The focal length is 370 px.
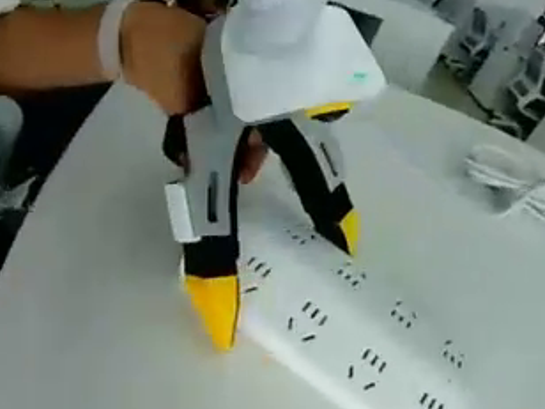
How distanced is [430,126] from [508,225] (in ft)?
0.703

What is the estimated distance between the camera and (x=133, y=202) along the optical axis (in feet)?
0.938

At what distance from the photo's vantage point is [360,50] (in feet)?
0.536

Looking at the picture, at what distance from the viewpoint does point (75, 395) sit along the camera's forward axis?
0.170m

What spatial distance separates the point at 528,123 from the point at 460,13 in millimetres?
1597

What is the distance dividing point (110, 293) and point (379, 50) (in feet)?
6.923

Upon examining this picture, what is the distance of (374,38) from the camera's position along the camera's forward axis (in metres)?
1.891

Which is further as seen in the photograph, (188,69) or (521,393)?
(521,393)

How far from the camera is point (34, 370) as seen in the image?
0.173 metres

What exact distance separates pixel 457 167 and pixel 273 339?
39.5 centimetres

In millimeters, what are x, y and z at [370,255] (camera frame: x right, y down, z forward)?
(82, 43, 304)

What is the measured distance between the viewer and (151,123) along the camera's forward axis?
36.9cm

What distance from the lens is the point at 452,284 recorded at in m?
0.303

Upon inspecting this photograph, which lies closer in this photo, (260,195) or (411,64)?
(260,195)

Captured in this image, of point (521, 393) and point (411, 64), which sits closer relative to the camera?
point (521, 393)

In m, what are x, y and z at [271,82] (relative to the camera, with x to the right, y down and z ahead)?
(-0.002, -0.054, 0.160)

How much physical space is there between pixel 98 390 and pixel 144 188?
0.548 ft

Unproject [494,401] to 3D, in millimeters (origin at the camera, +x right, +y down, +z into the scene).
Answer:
(166, 147, 219)

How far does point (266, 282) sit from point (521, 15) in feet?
14.673

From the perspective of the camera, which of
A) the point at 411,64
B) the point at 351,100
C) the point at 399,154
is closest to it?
the point at 351,100

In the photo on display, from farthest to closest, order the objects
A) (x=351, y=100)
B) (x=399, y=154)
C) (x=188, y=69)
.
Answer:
(x=399, y=154)
(x=188, y=69)
(x=351, y=100)

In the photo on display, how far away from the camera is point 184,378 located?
19.6cm

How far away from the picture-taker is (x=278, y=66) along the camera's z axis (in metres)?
0.157
